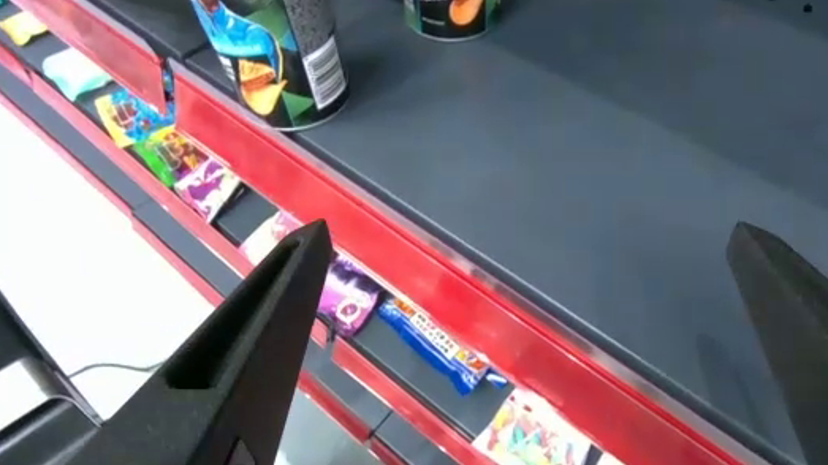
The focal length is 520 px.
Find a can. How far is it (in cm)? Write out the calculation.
Pixel: (262, 10)
Opposite edges: (220, 55), (333, 32)
Size in pixels = √((333 - 220)² + (55 - 32)²) = 115 px
Real size ≈ 5.6 cm
Depth = focal length · real size / size in pixels = 520 · 5.6 / 115 = 25.3 cm
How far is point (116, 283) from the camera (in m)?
1.278
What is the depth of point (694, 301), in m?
0.241
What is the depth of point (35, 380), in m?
0.414
